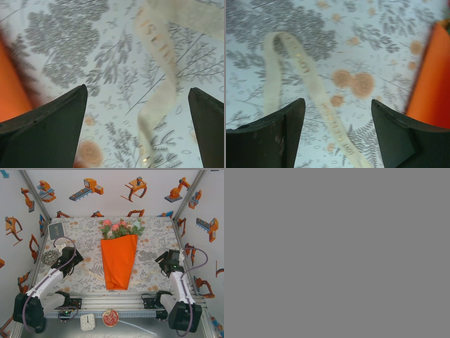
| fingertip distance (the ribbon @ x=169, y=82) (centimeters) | 6.9 |
